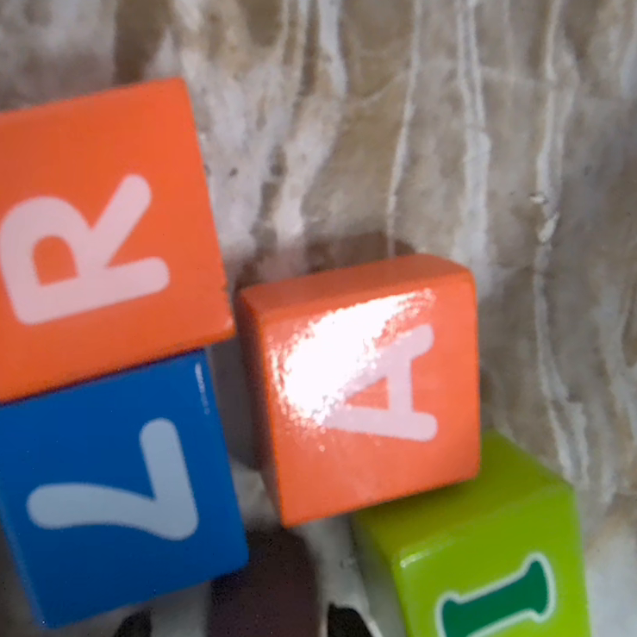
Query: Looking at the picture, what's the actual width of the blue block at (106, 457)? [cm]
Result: About 2.9 centimeters.
